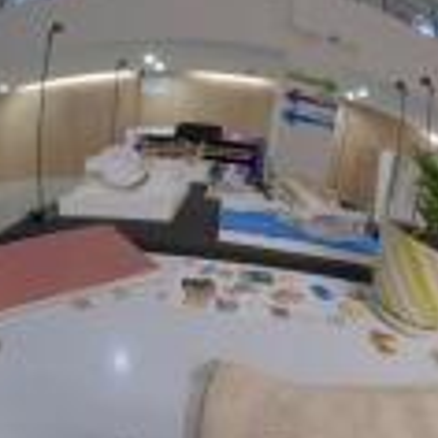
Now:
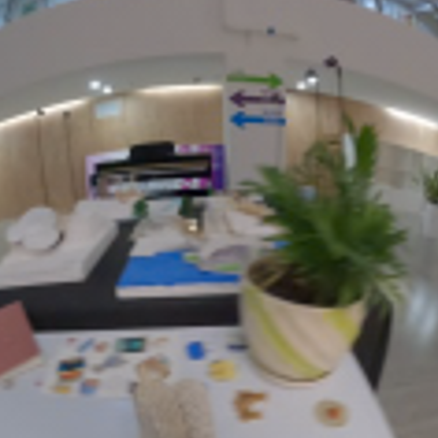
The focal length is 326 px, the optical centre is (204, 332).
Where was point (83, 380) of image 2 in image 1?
[217, 299]
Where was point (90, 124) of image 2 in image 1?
[137, 97]
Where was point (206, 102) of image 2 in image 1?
[254, 95]
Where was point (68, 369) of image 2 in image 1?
[196, 287]
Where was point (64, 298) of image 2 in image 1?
[155, 233]
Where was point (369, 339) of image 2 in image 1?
hidden
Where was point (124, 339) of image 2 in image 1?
[247, 271]
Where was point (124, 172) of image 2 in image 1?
[168, 147]
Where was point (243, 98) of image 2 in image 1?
[298, 96]
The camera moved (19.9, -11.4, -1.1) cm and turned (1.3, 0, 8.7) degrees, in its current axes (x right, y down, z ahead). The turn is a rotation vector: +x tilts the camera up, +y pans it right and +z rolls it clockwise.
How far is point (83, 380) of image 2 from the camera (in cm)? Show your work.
In image 1: (217, 299)
Lens distortion: too large to triangulate
Depth ≈ 47.7 cm
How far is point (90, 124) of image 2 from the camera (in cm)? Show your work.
In image 1: (137, 97)
Lens distortion: too large to triangulate
Depth ≈ 444.2 cm
